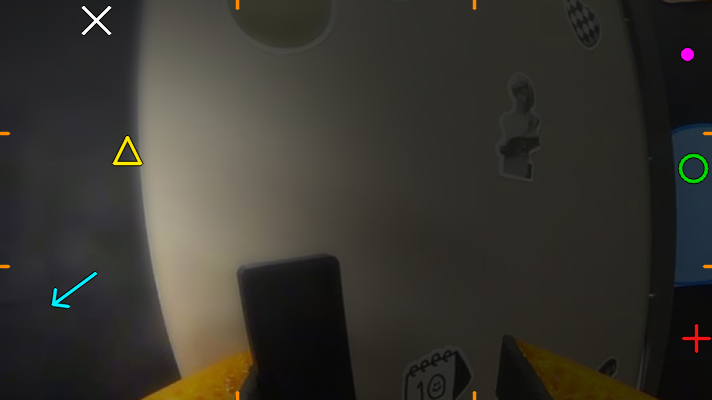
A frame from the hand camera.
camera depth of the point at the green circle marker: 57.8 centimeters
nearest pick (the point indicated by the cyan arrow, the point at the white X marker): the point indicated by the cyan arrow
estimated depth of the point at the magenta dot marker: 56.6 centimeters
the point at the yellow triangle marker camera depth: 104.9 centimeters
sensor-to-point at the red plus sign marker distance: 57.7 centimeters
